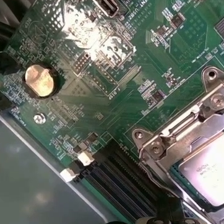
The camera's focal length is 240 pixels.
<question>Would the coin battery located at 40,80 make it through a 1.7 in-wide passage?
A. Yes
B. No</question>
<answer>A</answer>
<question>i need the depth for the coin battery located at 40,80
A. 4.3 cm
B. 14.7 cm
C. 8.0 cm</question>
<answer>B</answer>
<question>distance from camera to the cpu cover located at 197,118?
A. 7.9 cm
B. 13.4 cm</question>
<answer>B</answer>
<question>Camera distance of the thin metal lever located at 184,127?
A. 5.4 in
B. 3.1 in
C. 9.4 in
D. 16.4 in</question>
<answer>A</answer>
